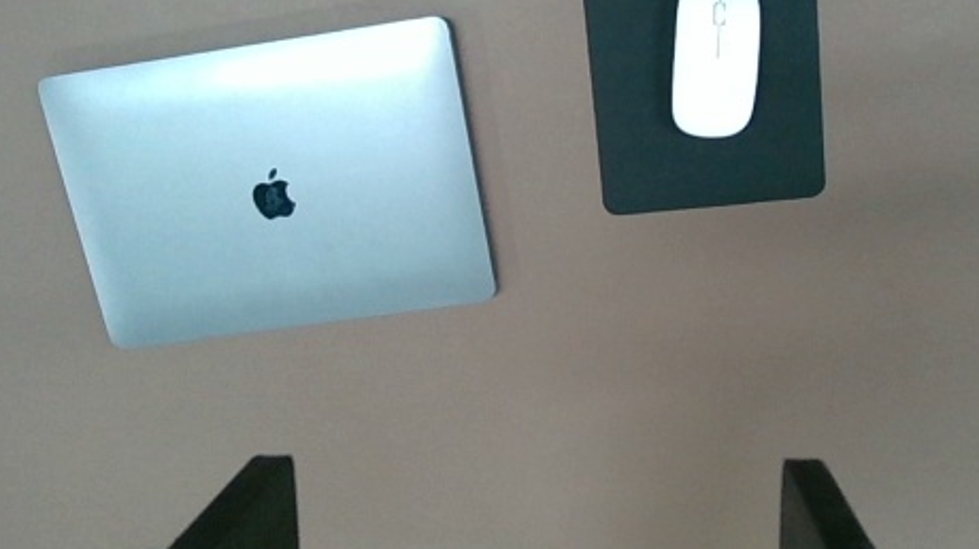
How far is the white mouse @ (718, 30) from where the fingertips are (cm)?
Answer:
About 44.5 centimetres
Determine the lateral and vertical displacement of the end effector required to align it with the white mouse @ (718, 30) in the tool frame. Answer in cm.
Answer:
9.7 centimetres right; 13.5 centimetres up
